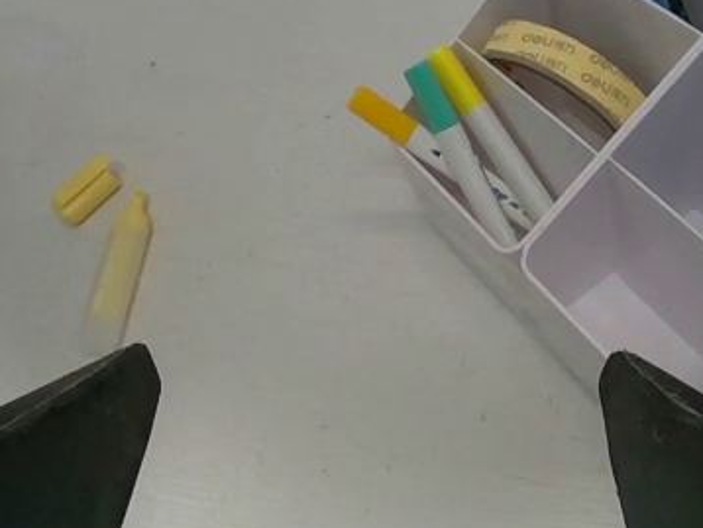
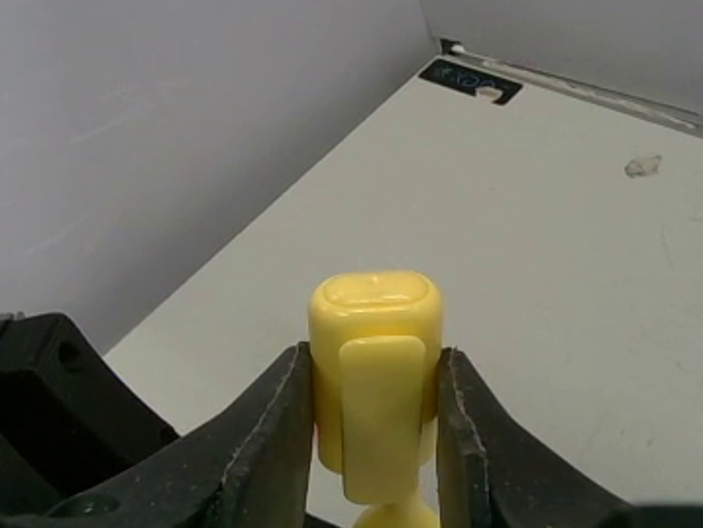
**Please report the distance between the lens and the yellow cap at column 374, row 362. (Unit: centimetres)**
about 13 centimetres

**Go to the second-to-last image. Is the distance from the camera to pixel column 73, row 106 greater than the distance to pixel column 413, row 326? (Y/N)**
Y

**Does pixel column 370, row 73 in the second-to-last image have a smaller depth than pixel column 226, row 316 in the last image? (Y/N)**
Y

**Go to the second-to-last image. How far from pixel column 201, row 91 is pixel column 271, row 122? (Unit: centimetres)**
about 7 centimetres

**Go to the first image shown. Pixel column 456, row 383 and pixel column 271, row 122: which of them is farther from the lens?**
pixel column 271, row 122

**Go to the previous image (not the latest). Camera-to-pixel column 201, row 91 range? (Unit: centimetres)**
about 51 centimetres

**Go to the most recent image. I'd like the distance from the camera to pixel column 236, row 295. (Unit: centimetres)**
about 65 centimetres

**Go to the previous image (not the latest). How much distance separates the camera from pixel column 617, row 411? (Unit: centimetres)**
about 14 centimetres

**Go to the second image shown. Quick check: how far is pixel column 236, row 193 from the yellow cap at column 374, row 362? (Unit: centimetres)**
about 63 centimetres

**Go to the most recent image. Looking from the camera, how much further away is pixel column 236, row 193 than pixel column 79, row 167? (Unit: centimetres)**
about 12 centimetres

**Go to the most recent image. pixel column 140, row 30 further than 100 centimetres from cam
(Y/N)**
N

